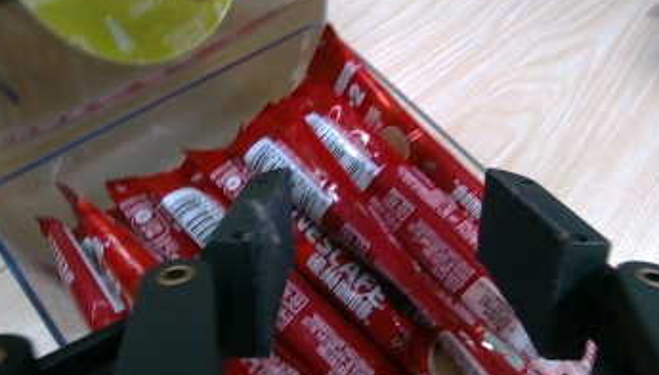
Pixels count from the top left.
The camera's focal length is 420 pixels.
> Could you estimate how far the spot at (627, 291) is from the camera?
2.4in
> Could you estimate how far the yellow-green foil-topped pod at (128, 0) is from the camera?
3.6in
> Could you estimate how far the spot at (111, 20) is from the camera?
3.6in
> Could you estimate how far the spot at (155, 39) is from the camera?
4.0in
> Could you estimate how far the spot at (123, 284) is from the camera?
4.1in
